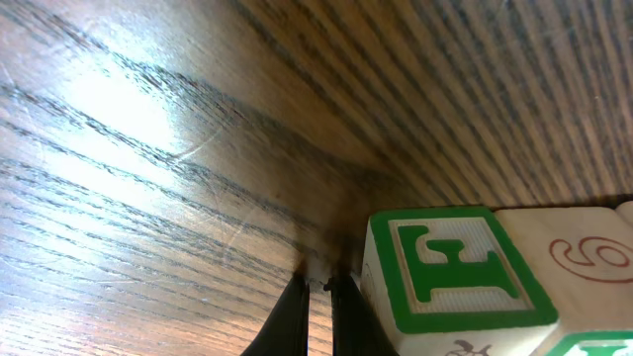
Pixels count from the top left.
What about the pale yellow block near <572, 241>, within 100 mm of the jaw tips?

yes

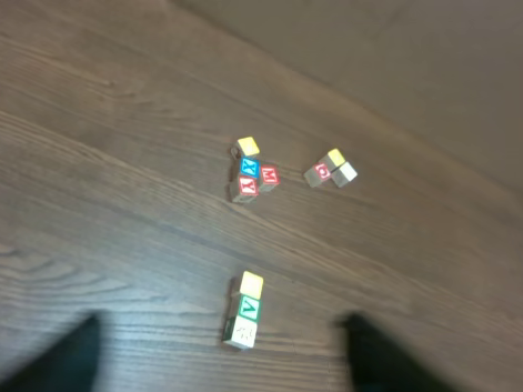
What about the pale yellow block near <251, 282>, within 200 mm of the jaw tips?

no

